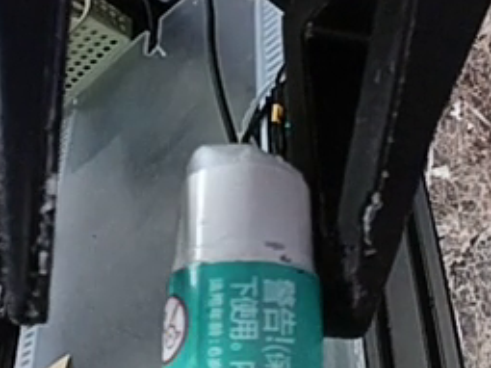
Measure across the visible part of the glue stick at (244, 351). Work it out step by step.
True size ≈ 2.2 cm
Opposite edges: (162, 351), (322, 351)
Apparent size = 322 - 162 = 160 px
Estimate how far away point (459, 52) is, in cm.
8.9
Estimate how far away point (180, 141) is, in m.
0.616
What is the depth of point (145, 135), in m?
0.673
